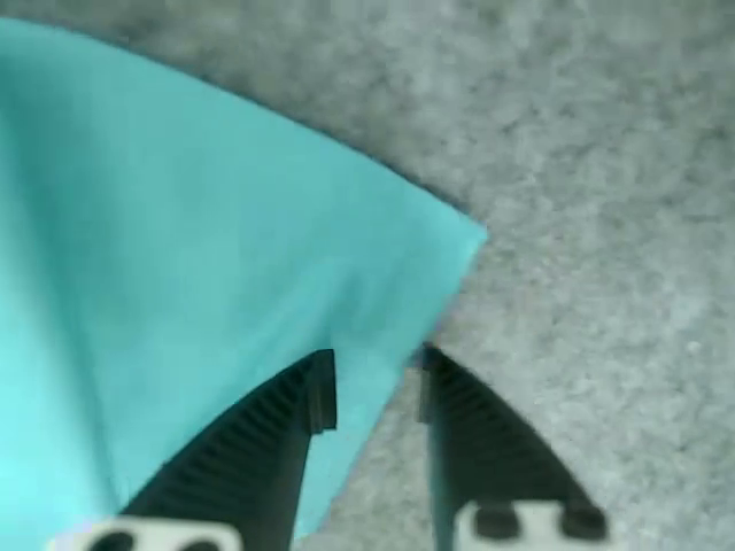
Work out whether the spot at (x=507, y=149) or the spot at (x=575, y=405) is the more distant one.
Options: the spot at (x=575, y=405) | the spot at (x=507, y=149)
the spot at (x=575, y=405)

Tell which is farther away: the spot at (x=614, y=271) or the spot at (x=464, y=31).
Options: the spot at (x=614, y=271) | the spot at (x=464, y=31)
the spot at (x=614, y=271)

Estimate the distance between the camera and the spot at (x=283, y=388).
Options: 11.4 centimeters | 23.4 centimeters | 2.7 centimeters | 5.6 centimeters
11.4 centimeters

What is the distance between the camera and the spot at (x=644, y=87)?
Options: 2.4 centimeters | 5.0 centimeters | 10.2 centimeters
10.2 centimeters

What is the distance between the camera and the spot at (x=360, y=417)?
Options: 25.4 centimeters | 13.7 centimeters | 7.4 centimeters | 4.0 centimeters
13.7 centimeters

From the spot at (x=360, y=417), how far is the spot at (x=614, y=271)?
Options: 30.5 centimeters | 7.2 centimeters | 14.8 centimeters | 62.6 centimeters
7.2 centimeters

